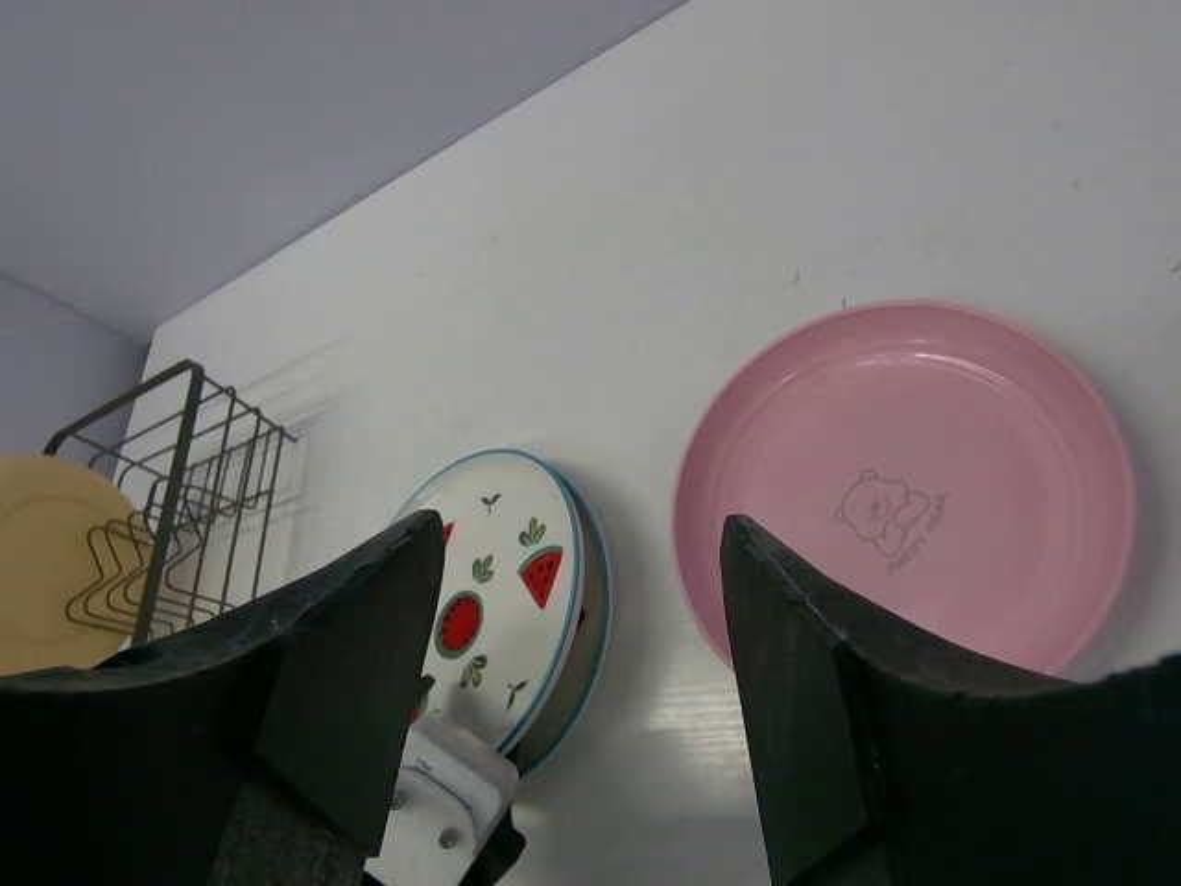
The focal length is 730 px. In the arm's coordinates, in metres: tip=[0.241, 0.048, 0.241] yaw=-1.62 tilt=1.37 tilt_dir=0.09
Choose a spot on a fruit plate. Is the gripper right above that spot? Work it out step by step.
Fruit plate: pixel (510, 598)
Spot straight below the gripper: (883, 671)
Offset right in the picture: about -0.192 m
Offset up in the picture: about 0.051 m
Picture right, in the arm's axes = (cos(yaw), sin(yaw)) = (cos(-1.62), sin(-1.62)) = (-0.049, -0.999)
Picture up, in the arm's axes = (-sin(yaw), cos(yaw)) = (0.999, -0.049)
Move = offset right * picture right + offset up * picture up = -0.192 * (-0.049, -0.999) + 0.051 * (0.999, -0.049) = (0.060, 0.189) m
Goal = tip + move = (0.241, 0.048) + (0.060, 0.189) = (0.301, 0.237) m
Length of the move = sqrt(0.060^2 + 0.189^2) = 0.198 m
Lined up (within 0.02 m)? 0.198 >= 0.02, so no
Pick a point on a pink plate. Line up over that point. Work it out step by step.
Pink plate: pixel (912, 442)
Spot straight below the gripper: (883, 671)
Offset right in the picture: about 0.031 m
Offset up in the picture: about 0.104 m
Picture right, in the arm's axes = (cos(yaw), sin(yaw)) = (cos(-1.62), sin(-1.62)) = (-0.049, -0.999)
Picture up, in the arm's axes = (-sin(yaw), cos(yaw)) = (0.999, -0.049)
Move = offset right * picture right + offset up * picture up = 0.031 * (-0.049, -0.999) + 0.104 * (0.999, -0.049) = (0.102, -0.036) m
Goal = tip + move = (0.241, 0.048) + (0.102, -0.036) = (0.343, 0.012) m
Length of the move = sqrt(0.102^2 + (-0.036)^2) = 0.108 m
Already lined up (within 0.02 m)? 0.108 >= 0.02, so no
